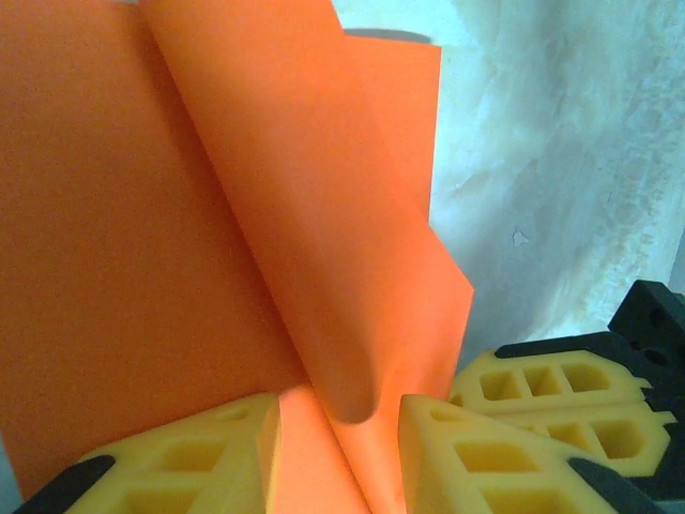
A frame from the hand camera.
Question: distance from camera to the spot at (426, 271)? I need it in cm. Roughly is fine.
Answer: 11 centimetres

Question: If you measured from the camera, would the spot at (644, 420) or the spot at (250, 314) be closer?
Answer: The spot at (250, 314)

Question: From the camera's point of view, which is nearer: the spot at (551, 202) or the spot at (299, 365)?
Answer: The spot at (299, 365)

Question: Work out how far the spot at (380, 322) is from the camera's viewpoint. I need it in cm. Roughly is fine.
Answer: 10 centimetres

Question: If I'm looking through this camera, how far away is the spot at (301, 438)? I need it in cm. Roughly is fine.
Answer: 10 centimetres

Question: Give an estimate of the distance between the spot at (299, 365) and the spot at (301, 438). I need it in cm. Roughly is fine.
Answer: 2 centimetres

